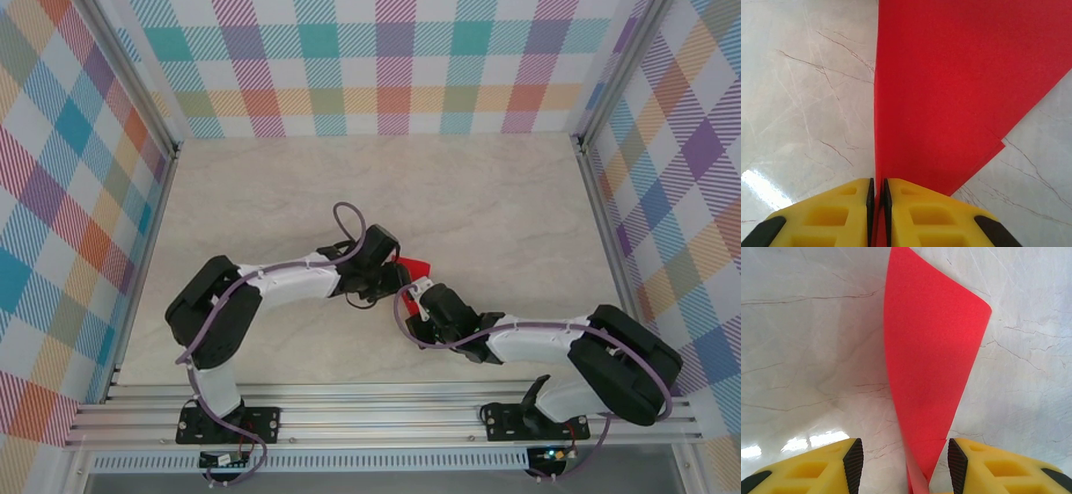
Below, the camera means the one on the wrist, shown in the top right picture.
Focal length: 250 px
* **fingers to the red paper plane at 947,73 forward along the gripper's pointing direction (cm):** 3
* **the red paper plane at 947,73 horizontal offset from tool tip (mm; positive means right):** +30
